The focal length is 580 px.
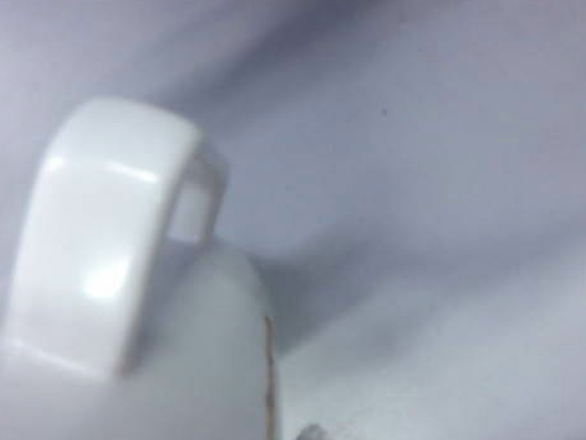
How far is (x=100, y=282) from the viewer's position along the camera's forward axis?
6.5 centimetres

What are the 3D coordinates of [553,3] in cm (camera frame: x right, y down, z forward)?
(8.5, -7.1, 18.8)

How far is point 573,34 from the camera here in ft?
0.61

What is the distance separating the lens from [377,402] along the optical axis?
0.618 ft

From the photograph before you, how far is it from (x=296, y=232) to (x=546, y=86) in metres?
0.10

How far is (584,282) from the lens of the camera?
0.18 metres

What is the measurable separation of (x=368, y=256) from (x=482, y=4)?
0.09 m

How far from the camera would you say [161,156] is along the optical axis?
70 mm

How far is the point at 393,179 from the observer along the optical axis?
190 millimetres

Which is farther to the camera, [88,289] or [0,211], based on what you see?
[0,211]

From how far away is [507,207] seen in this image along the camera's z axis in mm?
187

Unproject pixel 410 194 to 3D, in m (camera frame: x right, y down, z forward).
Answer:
(0.039, -0.008, 0.190)

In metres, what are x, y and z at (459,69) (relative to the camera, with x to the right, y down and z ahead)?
(0.055, -0.050, 0.189)

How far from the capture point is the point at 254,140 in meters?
0.19

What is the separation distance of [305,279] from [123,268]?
0.424 feet

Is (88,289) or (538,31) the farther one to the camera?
(538,31)

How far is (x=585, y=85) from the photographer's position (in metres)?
0.19

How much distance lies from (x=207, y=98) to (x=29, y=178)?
66 mm

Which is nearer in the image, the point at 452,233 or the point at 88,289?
the point at 88,289

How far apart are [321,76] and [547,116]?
0.247ft
